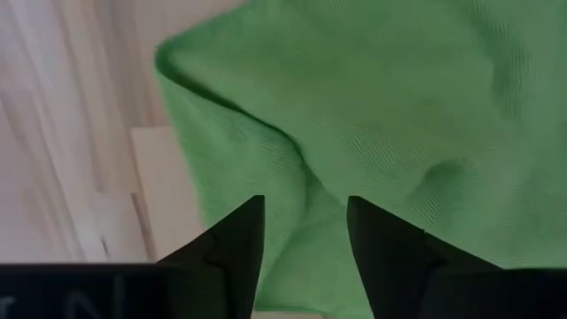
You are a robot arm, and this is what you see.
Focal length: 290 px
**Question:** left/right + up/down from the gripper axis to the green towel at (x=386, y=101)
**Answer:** Move the gripper 5.1 cm right and 3.1 cm up.

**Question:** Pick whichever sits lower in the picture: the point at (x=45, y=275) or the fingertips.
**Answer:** In the picture, the point at (x=45, y=275) appears lower than the fingertips.

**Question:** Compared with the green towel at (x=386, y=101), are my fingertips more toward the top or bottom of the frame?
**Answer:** The fingertips are nearer the bottom of the frame than the green towel at (x=386, y=101).

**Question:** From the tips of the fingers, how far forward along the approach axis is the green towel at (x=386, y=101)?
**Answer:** Roughly 7.9 cm ahead of the tips.

